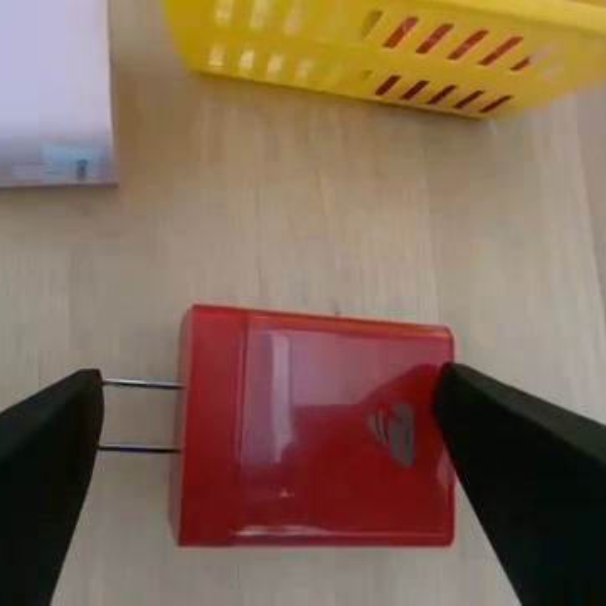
To fit around the red charger block, the fingers should spread 2 in.
The distance from the camera to the red charger block is 4 in.
